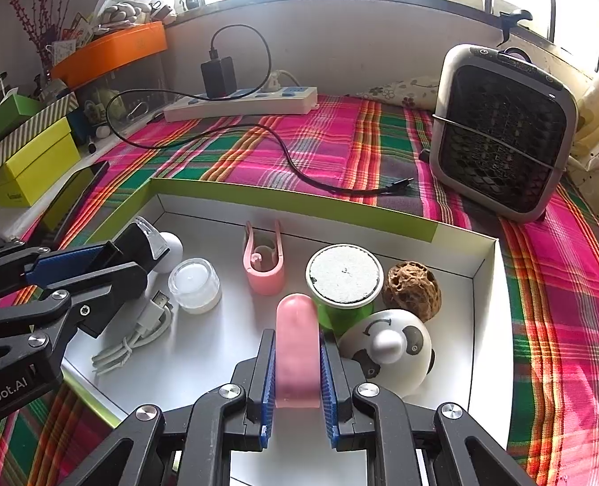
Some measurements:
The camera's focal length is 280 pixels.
checking depth order, the surface at [527, 301] or the surface at [382, 85] nearer the camera?
Answer:
the surface at [527, 301]
hey which is further back, the surface at [166, 155] or the surface at [394, 188]
Answer:
the surface at [166, 155]
Give me the range from the camera to the surface at [294, 143].
Answer:
around 28.0 cm
Could you work out the distance between the surface at [181, 61] and the surface at [394, 188]?
Answer:
around 57.6 cm
How distant is the surface at [294, 143] from the surface at [527, 301]?
Answer:
around 25.7 cm
distance the surface at [79, 241] and the surface at [382, 85]
Answer:
around 50.6 cm
Give the depth of the surface at [181, 61] relative to the camera.
Answer:
around 48.3 cm
Depth of the surface at [79, 241] from the viewer?
Answer:
around 20.0 cm
